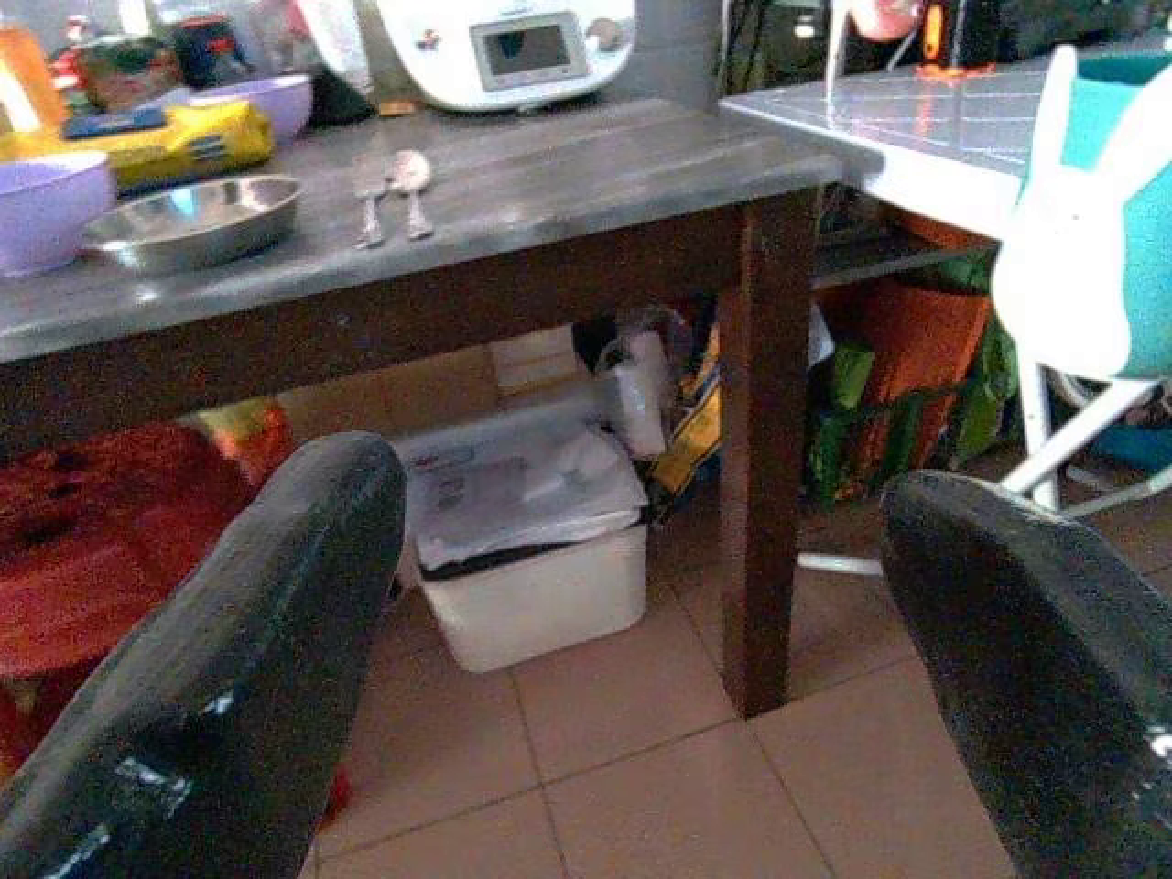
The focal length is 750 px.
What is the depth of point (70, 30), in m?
0.85
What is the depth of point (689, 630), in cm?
111.5
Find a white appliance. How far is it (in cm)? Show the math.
Pixel: (473, 55)
Edge pixels: (400, 55), (629, 55)
Size in pixels = 629 - 400 = 229 px
Real size ≈ 25.6 cm
Distance from the camera = focal length × real size / size in pixels = 750 × 25.6 / 229 = 83.8 cm
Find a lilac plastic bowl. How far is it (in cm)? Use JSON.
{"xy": [55, 193], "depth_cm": 52.1}
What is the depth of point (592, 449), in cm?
106.7
